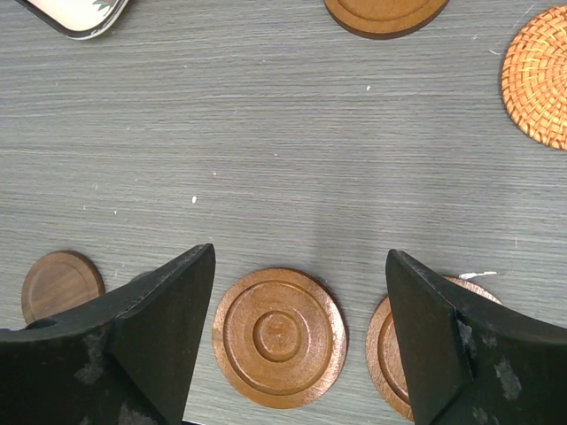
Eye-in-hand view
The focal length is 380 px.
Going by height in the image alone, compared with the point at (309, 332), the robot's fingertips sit higher.
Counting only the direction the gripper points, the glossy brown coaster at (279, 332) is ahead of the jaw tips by 3.9 centimeters.
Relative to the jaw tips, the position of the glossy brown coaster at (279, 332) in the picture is lower.
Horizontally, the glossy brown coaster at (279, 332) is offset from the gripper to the left.
